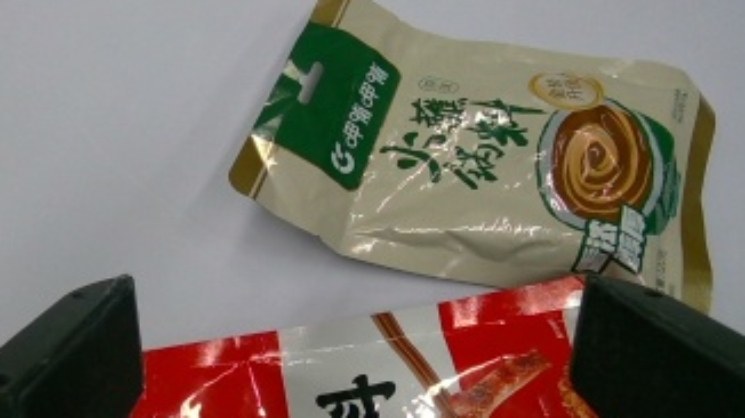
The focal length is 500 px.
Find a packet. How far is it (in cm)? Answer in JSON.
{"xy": [487, 163], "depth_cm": 19.7}
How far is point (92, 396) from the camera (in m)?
0.077
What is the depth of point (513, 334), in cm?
16.6
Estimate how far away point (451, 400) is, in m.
0.158
